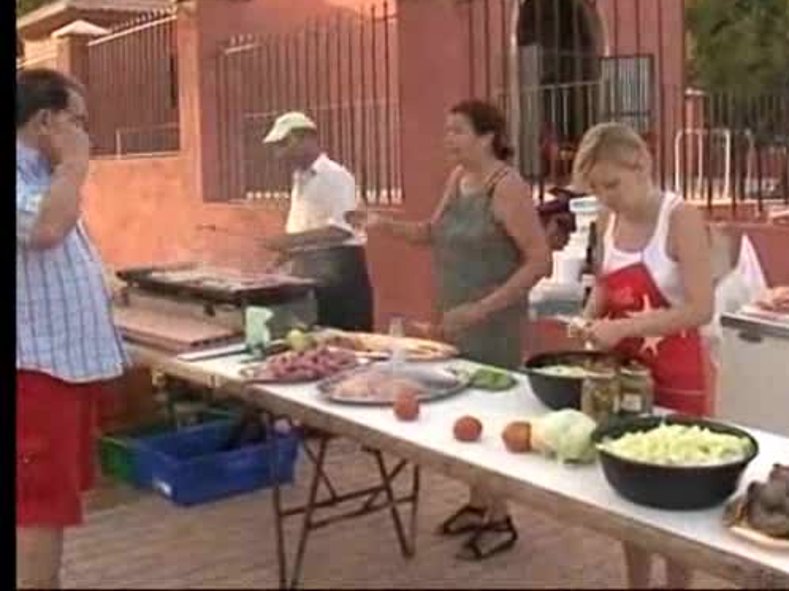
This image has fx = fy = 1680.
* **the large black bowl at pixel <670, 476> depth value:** 3.42 m
